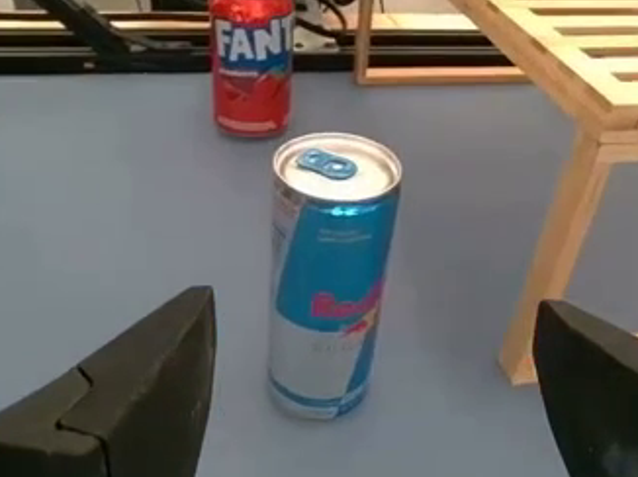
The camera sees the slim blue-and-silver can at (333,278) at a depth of 0.257 m.
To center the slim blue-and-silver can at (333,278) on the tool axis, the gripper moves 0.008 m left and 0.058 m down.
